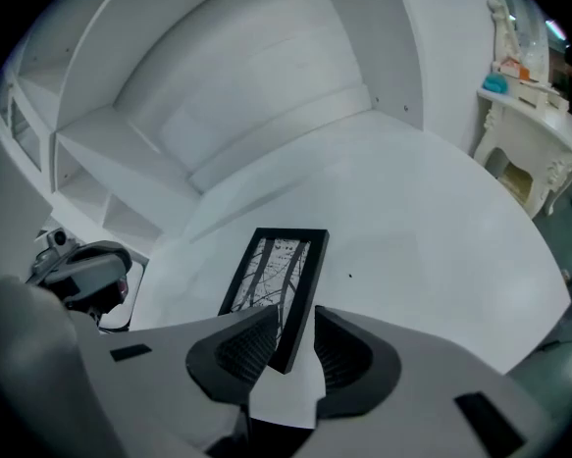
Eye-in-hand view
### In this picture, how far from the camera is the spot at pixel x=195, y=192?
21.3 inches

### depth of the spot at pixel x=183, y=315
8.9 inches

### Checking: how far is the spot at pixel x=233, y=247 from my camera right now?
10.1 inches

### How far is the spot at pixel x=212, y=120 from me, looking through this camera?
14.9 inches

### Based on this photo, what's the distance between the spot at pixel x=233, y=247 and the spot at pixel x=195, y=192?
16.9 inches

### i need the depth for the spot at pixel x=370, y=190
7.2 inches

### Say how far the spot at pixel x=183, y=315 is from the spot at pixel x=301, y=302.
9.5 inches

